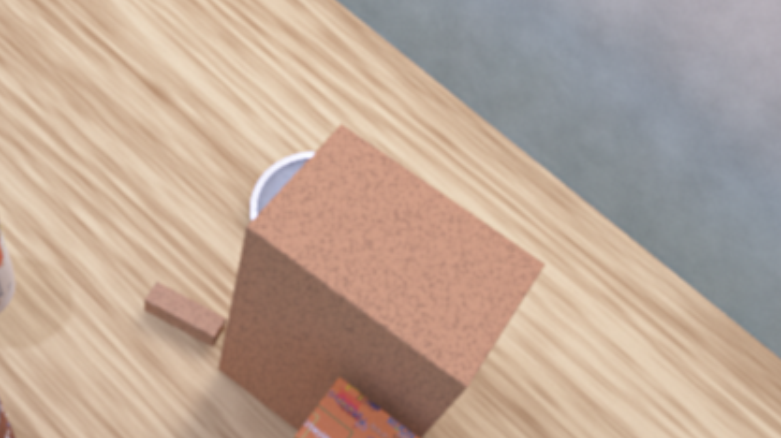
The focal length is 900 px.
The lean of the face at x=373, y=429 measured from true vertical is 90°.
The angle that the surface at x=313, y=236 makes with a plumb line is 90°.
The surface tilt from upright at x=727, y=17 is 0°.
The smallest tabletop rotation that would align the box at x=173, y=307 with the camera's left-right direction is 24°.
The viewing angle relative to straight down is 32°.
